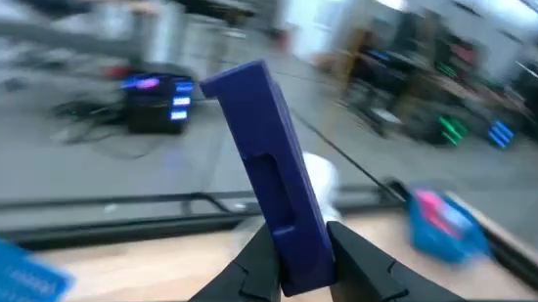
With the gripper as reference, the blue-purple block sits to the left.
Seen from the hand camera, aiming at the blue-purple block calls for a shift up.
Measured from the camera, the blue-purple block is 8.2cm away.
